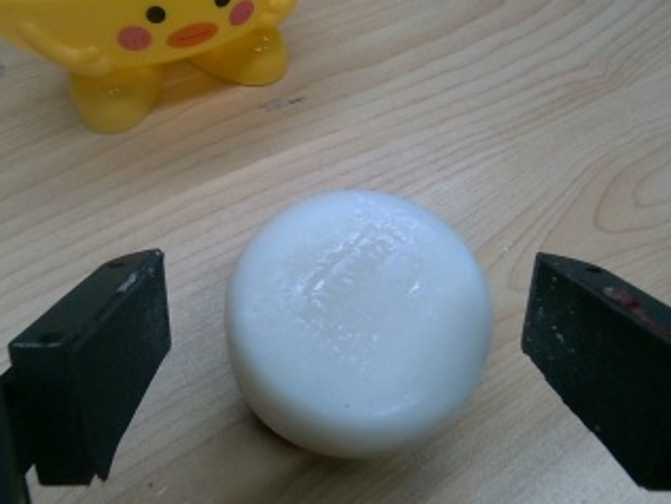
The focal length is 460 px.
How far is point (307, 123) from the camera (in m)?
0.182
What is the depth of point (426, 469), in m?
0.122
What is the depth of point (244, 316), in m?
0.104
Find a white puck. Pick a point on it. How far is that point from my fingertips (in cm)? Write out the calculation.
Where the fingertips would meet: at (342, 280), depth ≈ 11.4 cm
White puck: at (360, 318), depth ≈ 10.4 cm
Forward = object depth - fingertip depth = 10.4 - 11.4 = -1.0 cm
Right of the fingertips ≈ 0.3 cm
Down from the fingertips ≈ 0.8 cm
Straight-line distance = sqrt(forward^2 + right^2 + down^2) = sqrt((-1.0)^2 + 0.3^2 + 0.8^2) = 1.3 cm
